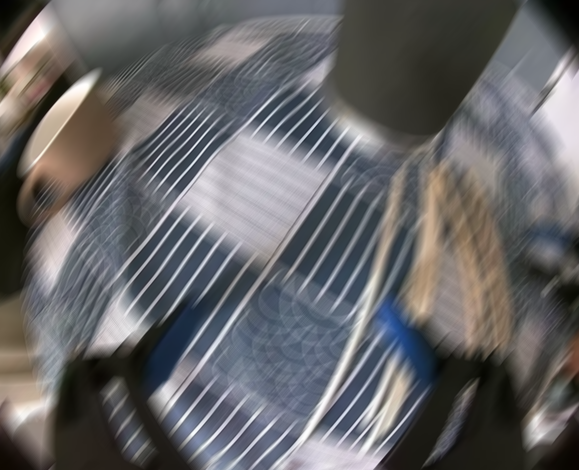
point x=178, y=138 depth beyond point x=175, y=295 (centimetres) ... 3
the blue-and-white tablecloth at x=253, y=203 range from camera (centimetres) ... 13
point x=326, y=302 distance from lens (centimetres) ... 12
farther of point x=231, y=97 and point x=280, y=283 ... point x=231, y=97
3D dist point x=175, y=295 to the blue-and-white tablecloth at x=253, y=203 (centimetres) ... 7
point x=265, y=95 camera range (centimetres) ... 16
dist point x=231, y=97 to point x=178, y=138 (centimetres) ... 6
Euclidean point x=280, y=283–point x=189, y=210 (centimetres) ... 7
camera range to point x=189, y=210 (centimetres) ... 13
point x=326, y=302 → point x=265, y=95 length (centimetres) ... 17
